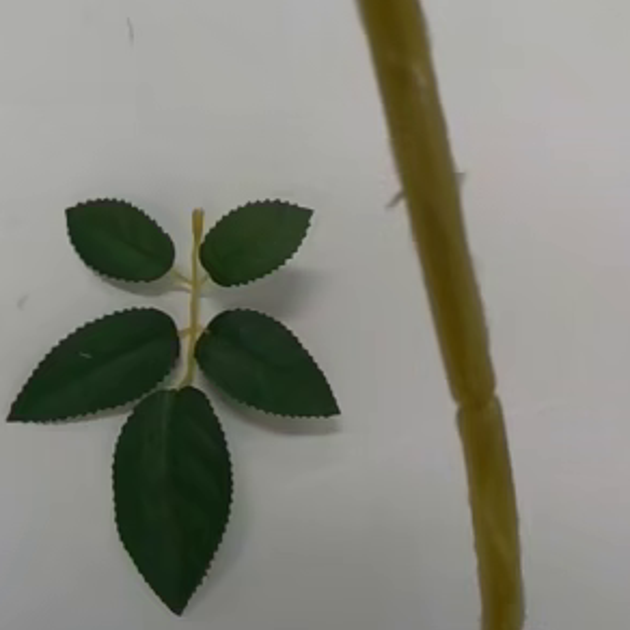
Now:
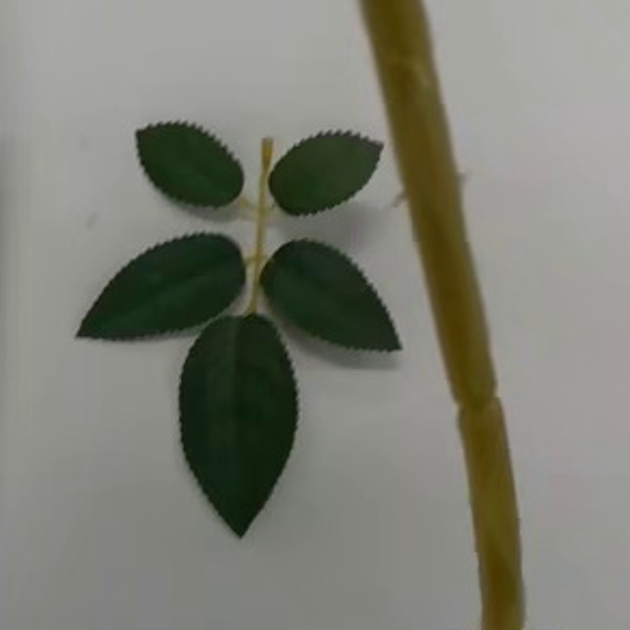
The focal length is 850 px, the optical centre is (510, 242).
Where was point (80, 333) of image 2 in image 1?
[11, 416]
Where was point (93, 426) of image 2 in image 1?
[26, 510]
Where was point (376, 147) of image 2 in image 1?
[306, 211]
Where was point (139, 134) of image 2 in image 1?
[69, 212]
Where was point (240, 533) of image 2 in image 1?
[178, 611]
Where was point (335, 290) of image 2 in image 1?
[270, 358]
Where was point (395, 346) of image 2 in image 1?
[333, 410]
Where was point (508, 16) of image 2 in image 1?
[442, 72]
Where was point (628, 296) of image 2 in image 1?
[572, 344]
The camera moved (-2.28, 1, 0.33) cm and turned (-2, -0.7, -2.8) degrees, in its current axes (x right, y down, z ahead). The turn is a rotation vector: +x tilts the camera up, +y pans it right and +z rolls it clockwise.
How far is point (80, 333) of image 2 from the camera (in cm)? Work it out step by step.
Same point in image 1: (11, 416)
Lens distortion: too large to triangulate
Estimated depth ≈ 29.1 cm
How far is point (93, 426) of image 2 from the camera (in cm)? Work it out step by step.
Same point in image 1: (26, 510)
Lens distortion: too large to triangulate
Estimated depth ≈ 28.4 cm
